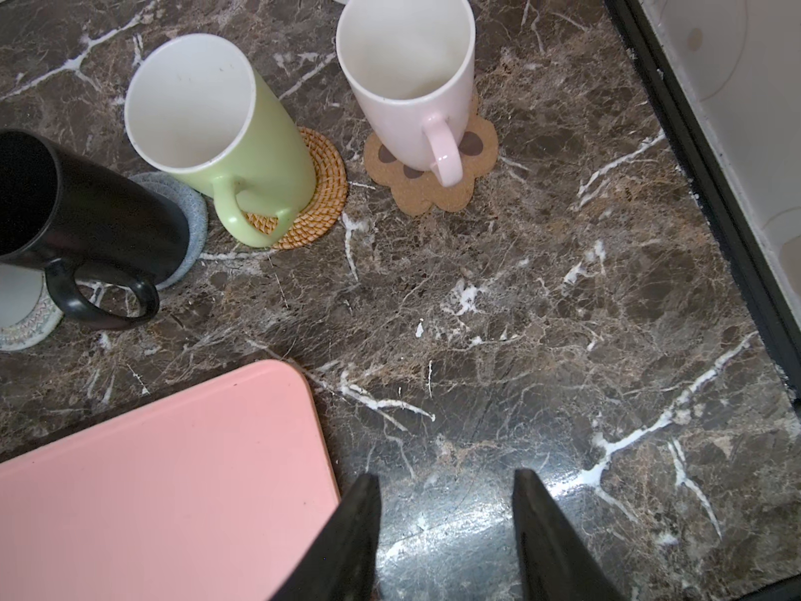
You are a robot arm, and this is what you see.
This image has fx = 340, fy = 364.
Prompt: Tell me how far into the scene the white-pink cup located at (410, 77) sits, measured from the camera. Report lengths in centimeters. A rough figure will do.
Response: It's about 26 cm away.

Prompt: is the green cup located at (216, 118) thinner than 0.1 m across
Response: yes

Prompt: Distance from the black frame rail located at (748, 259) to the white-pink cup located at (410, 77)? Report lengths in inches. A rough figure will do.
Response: About 12 in, straight-line.

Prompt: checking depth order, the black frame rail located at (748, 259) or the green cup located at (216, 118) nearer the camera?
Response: Should be the green cup.

